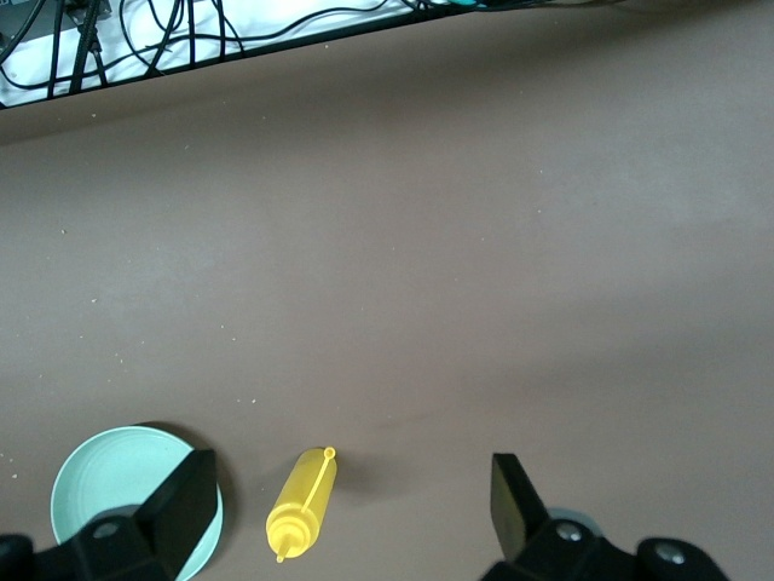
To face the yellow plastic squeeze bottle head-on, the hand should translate 7.0 centimeters to the left and 16.6 centimeters down.
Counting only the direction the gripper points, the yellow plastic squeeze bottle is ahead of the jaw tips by 22.5 centimeters.
